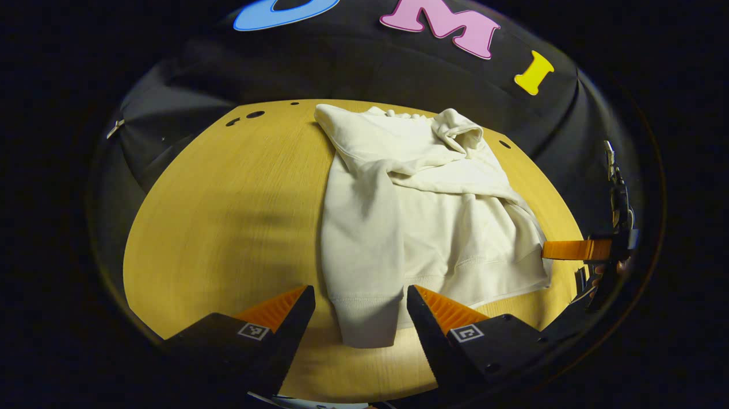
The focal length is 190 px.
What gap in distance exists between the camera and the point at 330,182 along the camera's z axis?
0.788 ft

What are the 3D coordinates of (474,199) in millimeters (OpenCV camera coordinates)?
(164, -10, 241)

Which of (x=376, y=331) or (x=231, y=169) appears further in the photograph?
(x=231, y=169)

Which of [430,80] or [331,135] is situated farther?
[430,80]

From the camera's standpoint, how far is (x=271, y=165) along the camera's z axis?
0.858ft

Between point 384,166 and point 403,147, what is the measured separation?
0.141 m

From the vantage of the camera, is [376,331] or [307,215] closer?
[376,331]

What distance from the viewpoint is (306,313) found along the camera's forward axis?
0.349 ft

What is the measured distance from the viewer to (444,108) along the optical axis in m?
0.525

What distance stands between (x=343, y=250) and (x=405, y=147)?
264 millimetres

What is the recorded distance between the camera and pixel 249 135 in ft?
1.058

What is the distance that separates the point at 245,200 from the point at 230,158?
0.450 ft

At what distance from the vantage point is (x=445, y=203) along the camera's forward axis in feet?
0.815

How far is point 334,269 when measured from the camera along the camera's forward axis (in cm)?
15.7

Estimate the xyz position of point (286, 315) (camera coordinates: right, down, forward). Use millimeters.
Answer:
(-47, 76, 85)

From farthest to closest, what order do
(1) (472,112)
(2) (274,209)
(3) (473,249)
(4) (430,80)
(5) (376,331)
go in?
(1) (472,112) > (4) (430,80) > (2) (274,209) > (3) (473,249) > (5) (376,331)

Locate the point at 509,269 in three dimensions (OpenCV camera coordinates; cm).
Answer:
(19.7, 9.9, 17.7)

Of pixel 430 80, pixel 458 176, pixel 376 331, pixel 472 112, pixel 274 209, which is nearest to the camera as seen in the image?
pixel 376 331

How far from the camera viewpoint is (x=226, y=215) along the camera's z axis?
0.628 feet

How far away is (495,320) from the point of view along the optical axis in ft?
0.203

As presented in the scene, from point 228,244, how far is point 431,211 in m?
0.263

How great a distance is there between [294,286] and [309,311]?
0.050 meters

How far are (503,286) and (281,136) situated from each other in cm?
47.3
